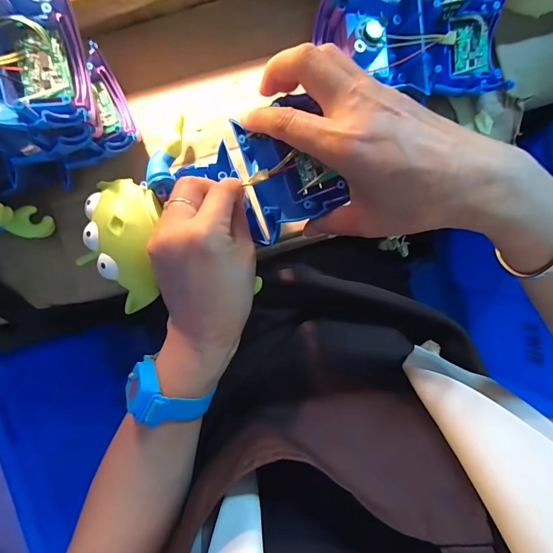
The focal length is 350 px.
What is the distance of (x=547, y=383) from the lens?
47.5 centimetres

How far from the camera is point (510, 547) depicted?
0.539 feet

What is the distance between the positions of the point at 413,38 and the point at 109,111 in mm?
269

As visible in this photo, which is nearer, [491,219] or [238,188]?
[491,219]

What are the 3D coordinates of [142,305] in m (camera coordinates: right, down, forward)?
(-0.107, 0.023, 0.278)

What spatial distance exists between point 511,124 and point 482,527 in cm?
33.1

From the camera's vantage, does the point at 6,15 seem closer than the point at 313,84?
No

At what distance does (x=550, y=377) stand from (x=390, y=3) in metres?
0.501

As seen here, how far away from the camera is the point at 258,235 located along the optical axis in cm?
28.3

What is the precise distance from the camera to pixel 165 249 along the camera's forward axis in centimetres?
20.7

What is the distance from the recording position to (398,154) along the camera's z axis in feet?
0.598

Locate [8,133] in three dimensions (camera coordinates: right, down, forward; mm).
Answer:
(-197, -105, 259)

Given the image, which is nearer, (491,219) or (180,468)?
(491,219)

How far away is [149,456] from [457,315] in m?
0.634

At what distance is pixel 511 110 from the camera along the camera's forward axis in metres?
0.322

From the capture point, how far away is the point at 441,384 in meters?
0.243

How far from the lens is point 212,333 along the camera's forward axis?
0.762 ft

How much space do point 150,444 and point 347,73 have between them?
0.275 metres

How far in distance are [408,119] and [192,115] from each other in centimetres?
22.2

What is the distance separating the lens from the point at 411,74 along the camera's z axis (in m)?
0.302

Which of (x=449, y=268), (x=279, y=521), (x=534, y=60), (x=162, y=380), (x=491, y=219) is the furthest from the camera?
(x=449, y=268)

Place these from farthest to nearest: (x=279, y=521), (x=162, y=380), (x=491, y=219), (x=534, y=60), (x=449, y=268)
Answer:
(x=449, y=268), (x=534, y=60), (x=162, y=380), (x=279, y=521), (x=491, y=219)

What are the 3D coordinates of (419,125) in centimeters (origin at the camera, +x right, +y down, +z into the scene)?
(7.7, -8.2, 18.6)
